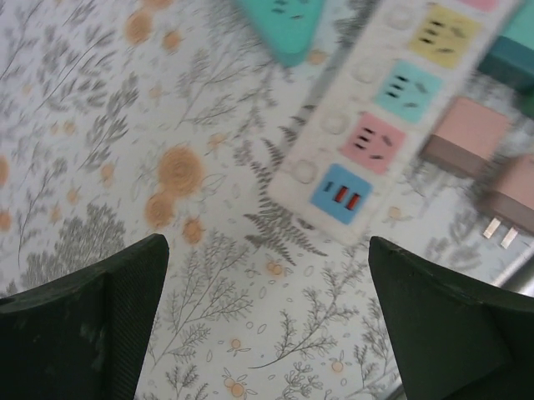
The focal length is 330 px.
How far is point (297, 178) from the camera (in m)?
0.244
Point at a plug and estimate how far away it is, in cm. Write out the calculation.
Pixel: (462, 143)
Endpoints: (449, 168), (484, 106)
Size in the image = √((484 − 449)² + (168 − 106)²) = 71 px
Actual size ≈ 4.7 cm
Distance = focal length × actual size / size in the image = 330 × 4.7 / 71 = 21.8 cm
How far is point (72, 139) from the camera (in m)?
0.326
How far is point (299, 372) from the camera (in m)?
0.279
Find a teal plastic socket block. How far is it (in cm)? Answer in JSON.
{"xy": [286, 24], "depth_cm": 24.0}
